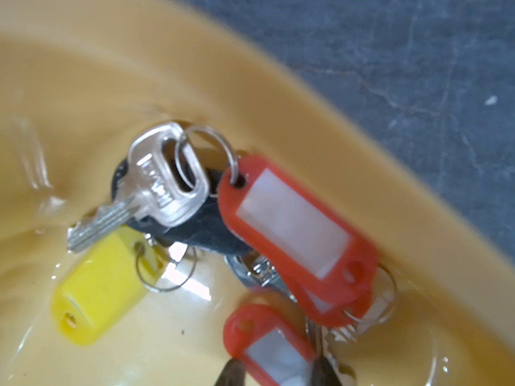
> Measure the red-tagged key seen at x=261, y=339 for me, longest side.
A. 3.2 centimeters
B. 1.9 centimeters
A. 3.2 centimeters
> Ignore everything else; how wide is the red-tagged key seen at x=261, y=339?
A. 18.2 centimeters
B. 2.0 centimeters
C. 8.7 centimeters
D. 4.2 centimeters
B. 2.0 centimeters
> How much distance lies between the labelled red tag seen at x=315, y=249 and the red-tagged key seen at x=261, y=339, point to point?
A. 2.3 centimeters
B. 3.7 centimeters
C. 1.4 centimeters
D. 0.9 centimeters
B. 3.7 centimeters
